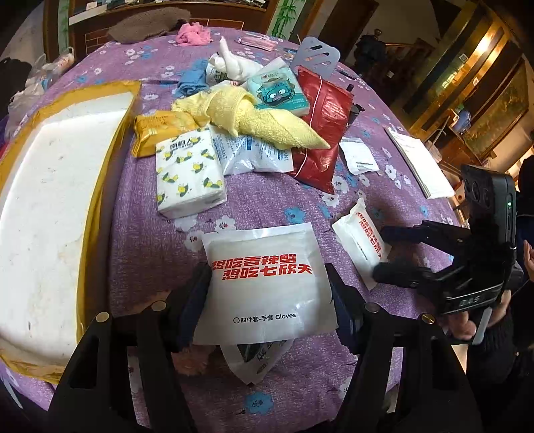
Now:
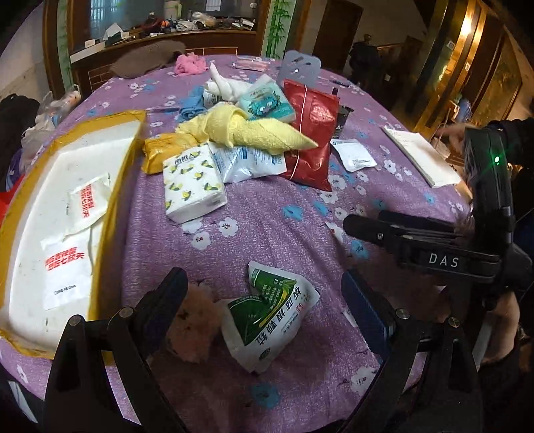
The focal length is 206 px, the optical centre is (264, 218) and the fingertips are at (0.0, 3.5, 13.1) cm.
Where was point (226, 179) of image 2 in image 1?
[226, 171]
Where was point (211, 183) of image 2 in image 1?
[211, 178]
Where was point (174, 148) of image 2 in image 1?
[169, 129]
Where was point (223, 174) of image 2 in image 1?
[223, 165]
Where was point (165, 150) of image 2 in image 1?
[160, 131]
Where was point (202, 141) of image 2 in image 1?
[202, 124]
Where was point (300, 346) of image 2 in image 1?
[294, 358]
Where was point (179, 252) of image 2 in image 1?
[171, 253]
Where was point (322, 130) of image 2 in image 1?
[333, 128]
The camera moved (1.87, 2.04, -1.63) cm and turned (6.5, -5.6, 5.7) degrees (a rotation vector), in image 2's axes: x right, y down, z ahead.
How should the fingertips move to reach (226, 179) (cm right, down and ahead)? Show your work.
In image 1: (226, 171)
Lens distortion: small
Corrected for the turn = (226, 171) rotated by (-6.5, 5.6, -5.7) degrees = (244, 198)
Shift in y = 198 − 179 = 19 px
Pixels from centre = 198 − 218 = -20 px
Depth = (focal length × move down − pixels from centre × move ahead) / shift = (206 × 2.04 − (-20) × (-1.63)) / 19 = (420.24 − 32.6) / 19 = 387.64 / 19 = 20.4 cm
Right of the camera ≈ -3.9 cm
Down from the camera ≈ -4.0 cm
From the fingertips = (right, down, depth) − fingertips = (-3.9, -4.0, 20.4) − (0.0, 3.5, 13.1) = (-3.9, -7.5, 7.3) cm
Between the fingers? no
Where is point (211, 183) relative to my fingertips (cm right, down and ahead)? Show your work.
In image 1: (211, 178)
Lens distortion: small
Corrected for the turn = (211, 178) rotated by (-6.5, 5.6, -5.7) degrees = (230, 207)
Shift in y = 207 − 183 = 24 px
Pixels from centre = 207 − 218 = -11 px
Depth = (focal length × move down − pixels from centre × move ahead) / shift = (206 × 2.04 − (-11) × (-1.63)) / 24 = (420.24 − 17.93) / 24 = 402.31 / 24 = 16.8 cm
Right of the camera ≈ -4.5 cm
Down from the camera ≈ -3.0 cm
From the fingertips = (right, down, depth) − fingertips = (-4.5, -3.0, 16.8) − (0.0, 3.5, 13.1) = (-4.5, -6.5, 3.7) cm
Between the fingers? no
